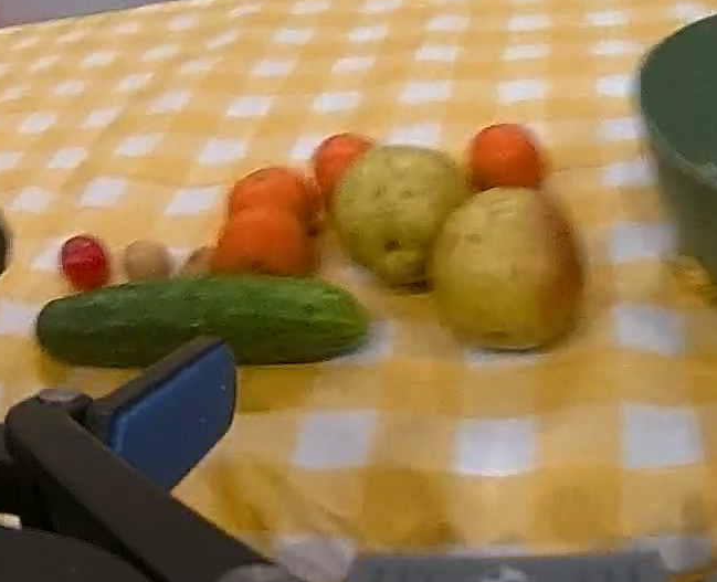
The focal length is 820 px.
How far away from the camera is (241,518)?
1.001 feet

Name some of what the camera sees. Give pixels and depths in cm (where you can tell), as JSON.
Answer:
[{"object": "small red fruit", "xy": [83, 262], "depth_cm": 42.6}, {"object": "cucumber", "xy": [201, 320]}]

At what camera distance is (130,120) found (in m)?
0.578

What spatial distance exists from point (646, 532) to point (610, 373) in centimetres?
7.2

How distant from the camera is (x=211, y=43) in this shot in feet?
2.158

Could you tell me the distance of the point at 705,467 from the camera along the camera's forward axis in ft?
0.909

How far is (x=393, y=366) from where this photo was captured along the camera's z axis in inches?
13.73

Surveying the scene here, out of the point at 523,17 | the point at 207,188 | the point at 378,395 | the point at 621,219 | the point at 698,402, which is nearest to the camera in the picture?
the point at 698,402

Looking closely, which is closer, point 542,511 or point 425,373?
point 542,511

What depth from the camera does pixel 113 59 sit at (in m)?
0.689

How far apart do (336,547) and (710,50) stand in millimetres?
291

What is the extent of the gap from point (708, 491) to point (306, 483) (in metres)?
0.147

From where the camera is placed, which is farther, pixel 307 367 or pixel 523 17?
pixel 523 17

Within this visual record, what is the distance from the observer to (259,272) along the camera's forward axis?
37.8 centimetres

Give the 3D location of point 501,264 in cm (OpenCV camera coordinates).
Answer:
(5.4, -1.0, 31.4)

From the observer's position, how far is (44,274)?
44.5cm

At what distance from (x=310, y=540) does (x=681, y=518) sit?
0.429ft

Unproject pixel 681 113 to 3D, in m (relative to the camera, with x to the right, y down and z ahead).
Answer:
(0.155, -0.084, 0.373)
